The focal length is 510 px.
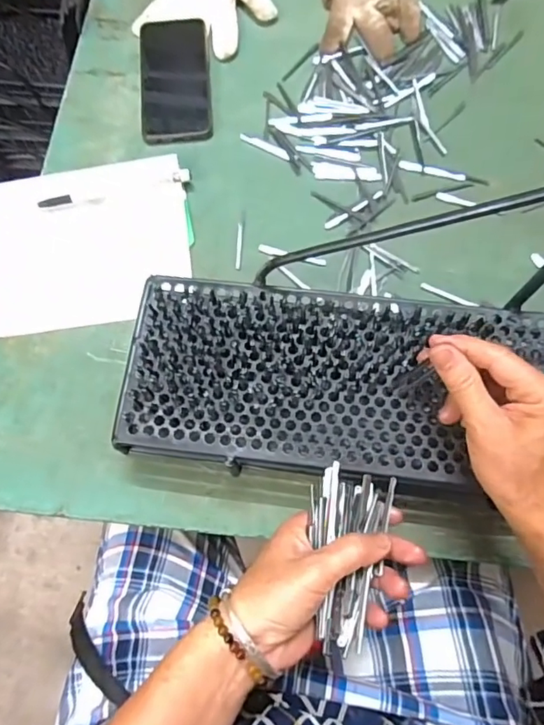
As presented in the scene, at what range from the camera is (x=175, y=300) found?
1.381 feet

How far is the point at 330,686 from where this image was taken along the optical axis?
395mm

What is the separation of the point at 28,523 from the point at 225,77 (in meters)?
0.916

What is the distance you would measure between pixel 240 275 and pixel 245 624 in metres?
0.316

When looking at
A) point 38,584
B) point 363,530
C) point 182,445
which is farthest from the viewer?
point 38,584

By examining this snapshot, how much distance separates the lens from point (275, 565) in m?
0.321

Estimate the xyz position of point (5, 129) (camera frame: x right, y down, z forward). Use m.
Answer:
(-0.554, -0.486, 1.072)

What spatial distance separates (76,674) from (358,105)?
2.053 feet

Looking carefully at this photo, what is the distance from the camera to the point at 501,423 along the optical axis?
1.033 feet

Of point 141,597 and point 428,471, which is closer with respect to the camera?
point 428,471

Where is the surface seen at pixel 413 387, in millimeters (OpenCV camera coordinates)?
(108, 19, 392)

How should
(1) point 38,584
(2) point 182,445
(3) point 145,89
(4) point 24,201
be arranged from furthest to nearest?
1. (1) point 38,584
2. (3) point 145,89
3. (4) point 24,201
4. (2) point 182,445

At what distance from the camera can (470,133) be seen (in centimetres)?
55.5

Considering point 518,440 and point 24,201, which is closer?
point 518,440

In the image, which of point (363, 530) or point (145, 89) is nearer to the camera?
point (363, 530)

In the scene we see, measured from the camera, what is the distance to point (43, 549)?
3.400 ft

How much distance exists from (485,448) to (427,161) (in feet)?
1.143

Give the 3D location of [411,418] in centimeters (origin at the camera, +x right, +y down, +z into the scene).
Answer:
(10.5, 4.2, 38.6)

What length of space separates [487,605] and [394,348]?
242 mm

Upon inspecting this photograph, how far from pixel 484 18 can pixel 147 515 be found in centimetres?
66.2

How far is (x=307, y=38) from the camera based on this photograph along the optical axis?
1.970ft

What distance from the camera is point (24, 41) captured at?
967 millimetres

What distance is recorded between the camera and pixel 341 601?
0.321 m
